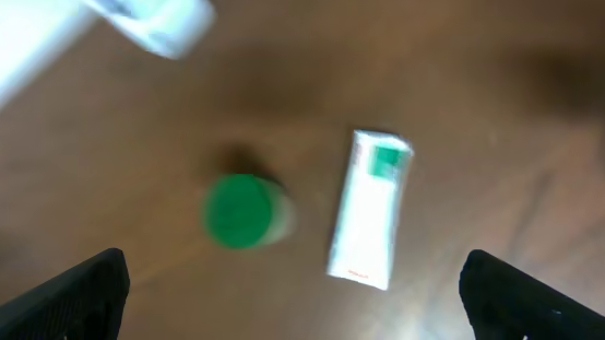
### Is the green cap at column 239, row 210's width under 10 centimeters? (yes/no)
yes

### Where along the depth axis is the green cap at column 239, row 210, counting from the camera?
The green cap at column 239, row 210 has a depth from the camera of 30.3 centimeters.

